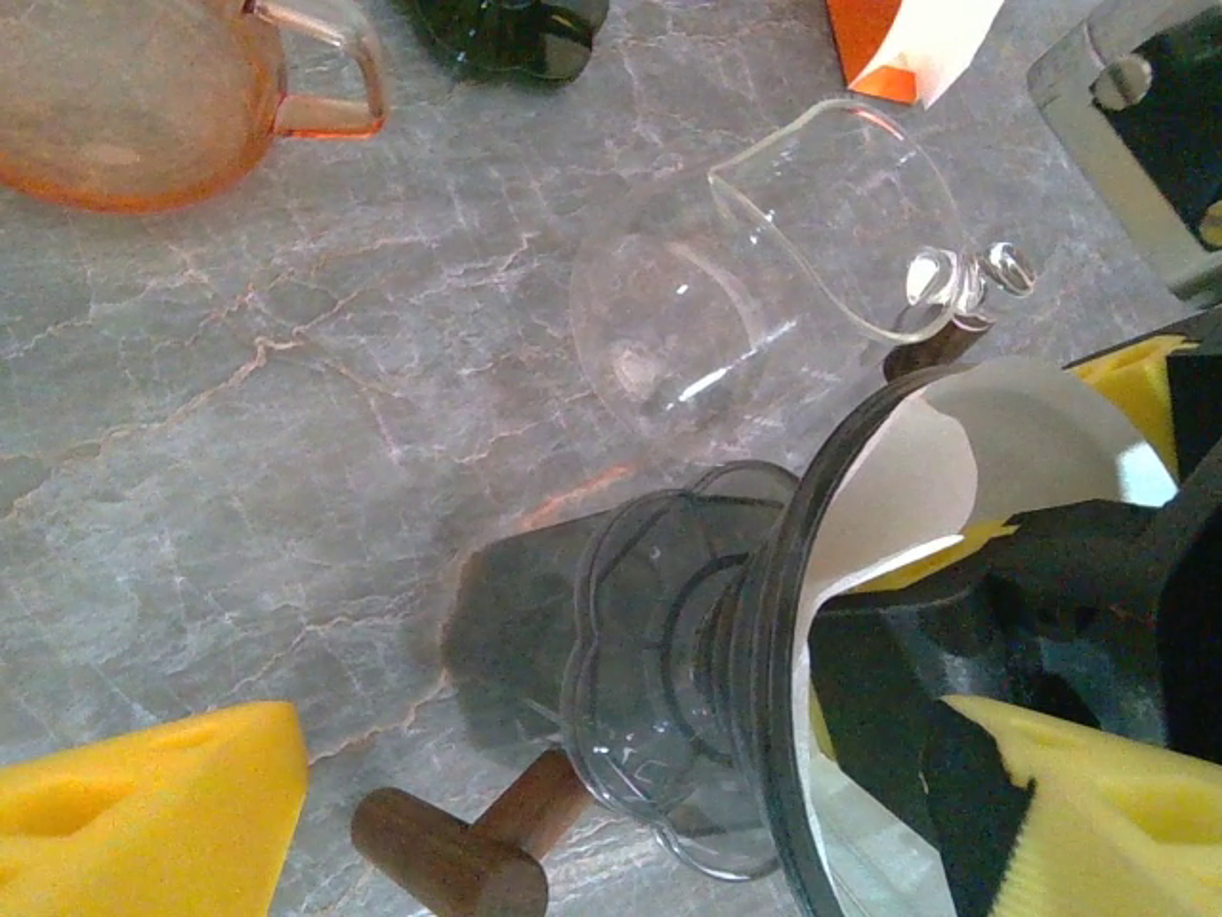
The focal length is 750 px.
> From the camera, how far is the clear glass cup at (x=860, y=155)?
~231 mm
